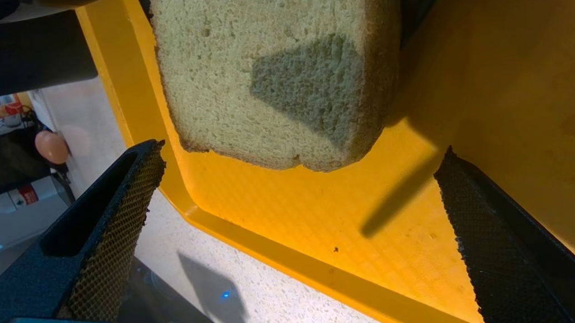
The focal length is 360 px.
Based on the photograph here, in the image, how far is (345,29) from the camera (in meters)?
0.109

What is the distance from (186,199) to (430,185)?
9.04 inches

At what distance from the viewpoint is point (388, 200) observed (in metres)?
0.163

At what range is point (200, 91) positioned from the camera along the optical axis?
0.174 meters

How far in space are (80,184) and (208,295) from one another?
43.0 centimetres

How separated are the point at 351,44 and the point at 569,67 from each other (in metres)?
0.058

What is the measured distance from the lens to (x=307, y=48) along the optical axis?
0.394 feet

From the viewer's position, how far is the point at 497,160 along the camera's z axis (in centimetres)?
12.5

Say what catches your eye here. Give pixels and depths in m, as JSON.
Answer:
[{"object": "bread", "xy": [241, 58], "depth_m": 0.145}]

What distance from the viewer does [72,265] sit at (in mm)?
67

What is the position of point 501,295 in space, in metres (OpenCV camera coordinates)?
(0.049, 0.031, 0.084)

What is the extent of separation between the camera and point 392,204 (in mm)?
163

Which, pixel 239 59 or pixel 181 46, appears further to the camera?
pixel 181 46

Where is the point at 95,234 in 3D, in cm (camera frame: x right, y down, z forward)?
(-4.2, 1.6, 7.5)

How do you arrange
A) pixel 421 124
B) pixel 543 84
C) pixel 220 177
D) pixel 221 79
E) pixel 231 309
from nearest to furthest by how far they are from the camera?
pixel 543 84 → pixel 421 124 → pixel 221 79 → pixel 220 177 → pixel 231 309

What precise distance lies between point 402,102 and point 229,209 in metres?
0.172

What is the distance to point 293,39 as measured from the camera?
0.123m

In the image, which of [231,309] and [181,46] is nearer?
[181,46]
